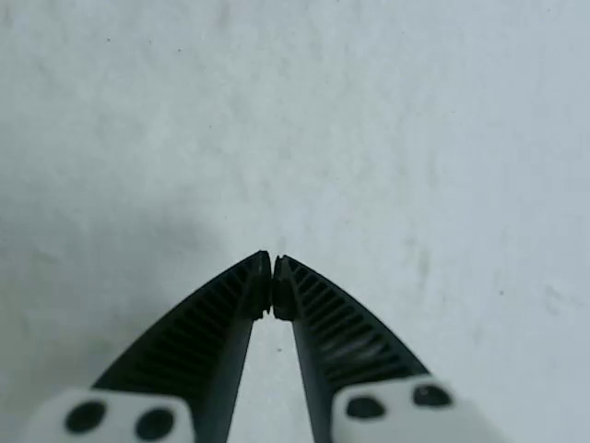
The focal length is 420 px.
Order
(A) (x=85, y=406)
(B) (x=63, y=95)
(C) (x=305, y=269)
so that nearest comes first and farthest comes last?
(A) (x=85, y=406) → (C) (x=305, y=269) → (B) (x=63, y=95)

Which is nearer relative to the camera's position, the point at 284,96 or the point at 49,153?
the point at 49,153

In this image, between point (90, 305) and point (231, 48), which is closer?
point (90, 305)

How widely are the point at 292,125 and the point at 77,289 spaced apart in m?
0.103

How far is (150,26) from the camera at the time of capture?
16.1 cm

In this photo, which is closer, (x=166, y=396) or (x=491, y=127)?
(x=166, y=396)

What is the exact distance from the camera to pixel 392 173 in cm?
19.7

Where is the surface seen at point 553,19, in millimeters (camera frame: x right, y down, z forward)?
(165, -122, 261)

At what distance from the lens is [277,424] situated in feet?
0.525

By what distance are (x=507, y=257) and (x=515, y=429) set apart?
8.5 centimetres

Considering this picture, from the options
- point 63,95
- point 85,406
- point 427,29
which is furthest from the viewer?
point 427,29

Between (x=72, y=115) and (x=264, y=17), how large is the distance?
0.089 m

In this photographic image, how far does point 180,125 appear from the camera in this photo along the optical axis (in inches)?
6.31

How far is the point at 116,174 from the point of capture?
5.86 inches

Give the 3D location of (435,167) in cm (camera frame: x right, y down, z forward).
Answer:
(7.2, -2.4, 20.8)

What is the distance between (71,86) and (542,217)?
9.37 inches

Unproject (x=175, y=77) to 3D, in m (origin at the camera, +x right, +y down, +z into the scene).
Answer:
(-0.044, -0.053, 0.162)

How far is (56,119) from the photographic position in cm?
14.4

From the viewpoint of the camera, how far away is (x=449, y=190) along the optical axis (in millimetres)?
210

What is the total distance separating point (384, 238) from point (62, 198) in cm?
13.1

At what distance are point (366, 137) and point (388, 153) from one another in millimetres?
14

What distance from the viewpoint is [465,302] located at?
205mm

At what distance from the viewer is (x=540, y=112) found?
0.800ft
